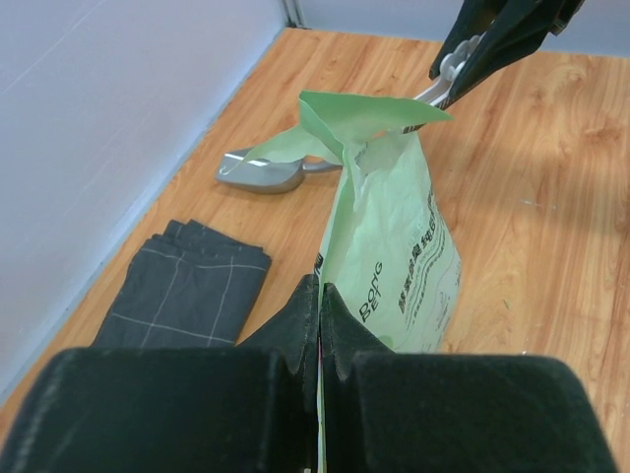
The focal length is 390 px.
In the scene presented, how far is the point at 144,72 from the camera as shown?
1.871 ft

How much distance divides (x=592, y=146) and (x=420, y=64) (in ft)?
0.970

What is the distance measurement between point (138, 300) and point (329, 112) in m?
0.424

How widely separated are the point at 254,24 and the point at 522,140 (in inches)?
21.26

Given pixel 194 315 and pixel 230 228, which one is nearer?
pixel 194 315

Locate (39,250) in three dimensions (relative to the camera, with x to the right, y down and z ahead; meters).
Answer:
(-0.380, 0.014, 0.513)

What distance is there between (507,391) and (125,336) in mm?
530

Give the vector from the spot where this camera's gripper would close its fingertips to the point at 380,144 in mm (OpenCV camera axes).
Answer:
(34, -73, 69)

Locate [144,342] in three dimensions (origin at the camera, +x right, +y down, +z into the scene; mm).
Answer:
(-218, 126, 470)

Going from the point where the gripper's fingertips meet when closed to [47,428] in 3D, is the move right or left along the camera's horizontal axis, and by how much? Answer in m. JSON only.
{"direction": "left", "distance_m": 0.021}

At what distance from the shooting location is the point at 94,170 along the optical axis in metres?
0.549

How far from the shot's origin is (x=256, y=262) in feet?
1.622

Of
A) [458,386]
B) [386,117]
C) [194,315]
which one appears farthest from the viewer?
[194,315]

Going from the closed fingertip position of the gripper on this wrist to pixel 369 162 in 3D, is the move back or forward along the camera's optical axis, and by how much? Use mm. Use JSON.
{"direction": "forward", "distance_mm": 58}

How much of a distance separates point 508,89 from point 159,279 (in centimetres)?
57.6

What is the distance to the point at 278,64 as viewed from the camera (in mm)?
734

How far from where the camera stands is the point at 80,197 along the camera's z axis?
1.777 feet

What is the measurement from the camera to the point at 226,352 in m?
0.035

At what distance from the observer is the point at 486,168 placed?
51.5 centimetres

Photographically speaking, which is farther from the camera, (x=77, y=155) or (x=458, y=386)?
(x=77, y=155)

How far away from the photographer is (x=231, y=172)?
57.7 centimetres

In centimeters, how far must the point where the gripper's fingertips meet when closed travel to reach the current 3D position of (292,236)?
38.5

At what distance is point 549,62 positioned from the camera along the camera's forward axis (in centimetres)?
58.4

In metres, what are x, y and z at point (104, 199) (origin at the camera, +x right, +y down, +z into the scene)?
(-0.326, -0.061, 0.575)

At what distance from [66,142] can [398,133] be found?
0.476m

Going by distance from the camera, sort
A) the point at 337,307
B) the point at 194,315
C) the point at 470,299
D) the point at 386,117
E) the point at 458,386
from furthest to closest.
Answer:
the point at 194,315 → the point at 470,299 → the point at 386,117 → the point at 337,307 → the point at 458,386

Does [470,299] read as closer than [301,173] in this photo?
Yes
